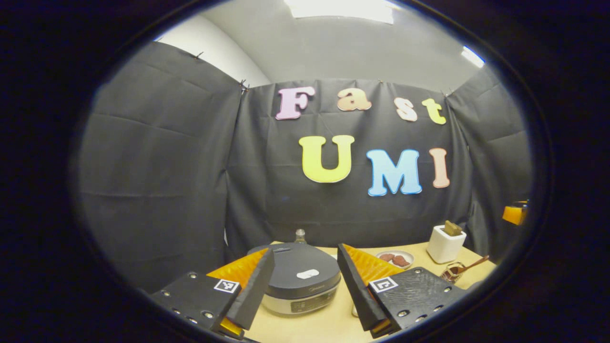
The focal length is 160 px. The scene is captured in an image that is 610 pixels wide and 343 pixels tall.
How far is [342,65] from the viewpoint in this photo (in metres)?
2.268

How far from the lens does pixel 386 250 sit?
2.046 ft

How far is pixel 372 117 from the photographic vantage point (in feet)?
3.102

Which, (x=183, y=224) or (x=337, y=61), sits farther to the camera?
(x=337, y=61)

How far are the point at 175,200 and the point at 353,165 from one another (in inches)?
43.31

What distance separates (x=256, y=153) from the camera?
1.039m

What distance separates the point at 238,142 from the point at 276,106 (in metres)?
0.451

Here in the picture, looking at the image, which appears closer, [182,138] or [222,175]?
[182,138]

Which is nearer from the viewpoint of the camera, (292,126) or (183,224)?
(183,224)

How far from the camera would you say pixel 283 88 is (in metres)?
1.164

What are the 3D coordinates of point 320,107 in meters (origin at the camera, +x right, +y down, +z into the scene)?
(0.123, -0.561, 1.041)

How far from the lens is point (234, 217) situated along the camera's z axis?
3.205 ft

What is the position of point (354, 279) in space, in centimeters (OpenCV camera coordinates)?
(3.5, 8.3, 7.7)

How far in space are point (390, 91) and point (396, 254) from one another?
4.420ft

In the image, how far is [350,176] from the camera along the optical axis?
899 mm

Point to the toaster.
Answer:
(444,243)

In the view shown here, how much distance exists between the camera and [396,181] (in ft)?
2.723

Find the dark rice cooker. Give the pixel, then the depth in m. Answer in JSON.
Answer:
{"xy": [302, 286], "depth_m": 0.244}

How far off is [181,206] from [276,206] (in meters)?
0.605

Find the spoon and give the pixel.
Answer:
[471,266]
